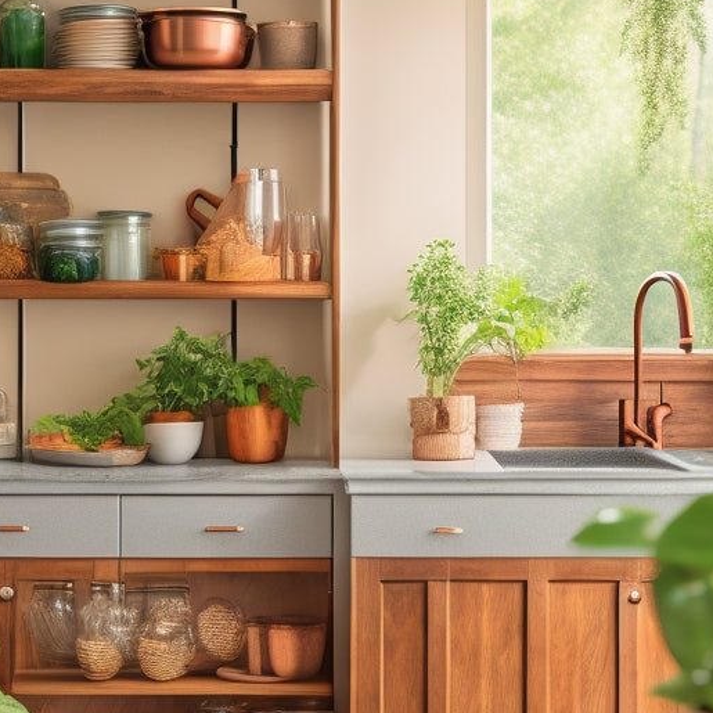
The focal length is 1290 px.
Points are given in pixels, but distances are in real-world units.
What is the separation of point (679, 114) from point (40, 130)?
1819 millimetres

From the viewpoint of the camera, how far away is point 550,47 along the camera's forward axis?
385 cm

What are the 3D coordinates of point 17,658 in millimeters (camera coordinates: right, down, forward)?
(-847, 754, 3252)

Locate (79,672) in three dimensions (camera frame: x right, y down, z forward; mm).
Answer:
(-695, 792, 3266)

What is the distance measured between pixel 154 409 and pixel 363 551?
801 mm

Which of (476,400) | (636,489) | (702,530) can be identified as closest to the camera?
(702,530)

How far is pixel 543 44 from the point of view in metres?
3.85

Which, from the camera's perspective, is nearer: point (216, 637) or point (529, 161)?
point (216, 637)

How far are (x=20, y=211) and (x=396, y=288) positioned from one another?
1104mm

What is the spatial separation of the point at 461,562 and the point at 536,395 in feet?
2.65

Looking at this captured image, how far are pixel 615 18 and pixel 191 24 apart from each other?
1.29 m

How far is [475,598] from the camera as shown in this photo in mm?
3169

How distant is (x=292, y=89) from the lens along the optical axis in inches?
136

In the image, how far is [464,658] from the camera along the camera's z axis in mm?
3175

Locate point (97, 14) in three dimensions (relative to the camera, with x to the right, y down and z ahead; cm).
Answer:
(-71, -93, 352)

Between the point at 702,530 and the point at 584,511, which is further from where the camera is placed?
the point at 584,511

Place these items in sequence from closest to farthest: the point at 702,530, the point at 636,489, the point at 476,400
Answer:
the point at 702,530
the point at 636,489
the point at 476,400

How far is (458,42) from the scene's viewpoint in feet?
12.3

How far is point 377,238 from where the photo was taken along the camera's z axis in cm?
375

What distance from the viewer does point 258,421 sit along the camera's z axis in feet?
11.5

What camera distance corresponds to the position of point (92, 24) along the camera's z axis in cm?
352

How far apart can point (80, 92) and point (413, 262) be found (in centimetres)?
104

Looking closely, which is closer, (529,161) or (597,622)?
(597,622)
